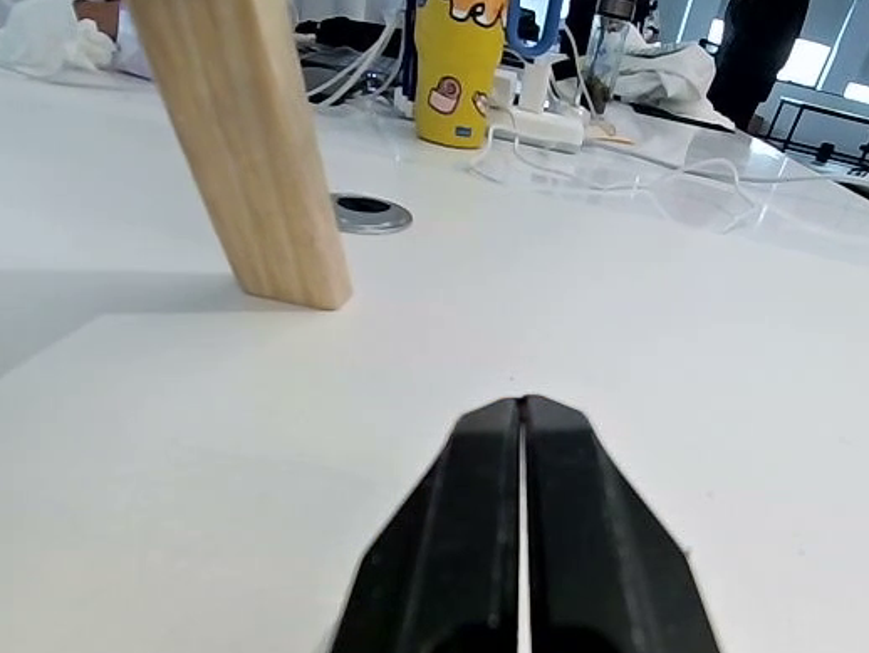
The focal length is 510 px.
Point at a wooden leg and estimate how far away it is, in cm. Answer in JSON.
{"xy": [218, 46], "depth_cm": 12.8}
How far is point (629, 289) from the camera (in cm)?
26.2
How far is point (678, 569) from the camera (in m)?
0.06
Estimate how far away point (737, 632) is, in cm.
11.0
